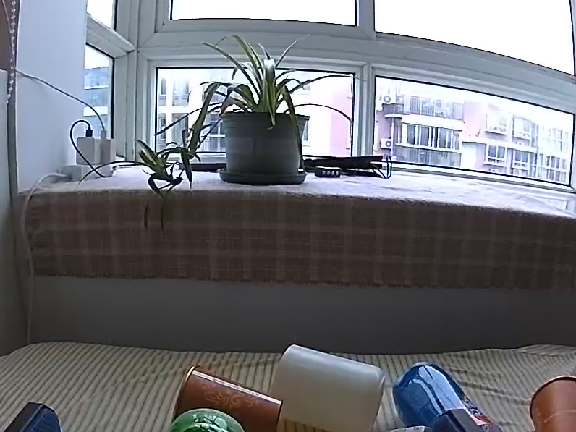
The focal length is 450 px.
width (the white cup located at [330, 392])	7 cm
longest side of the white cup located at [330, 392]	10 cm
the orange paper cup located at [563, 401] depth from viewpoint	32 cm
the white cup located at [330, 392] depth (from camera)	37 cm
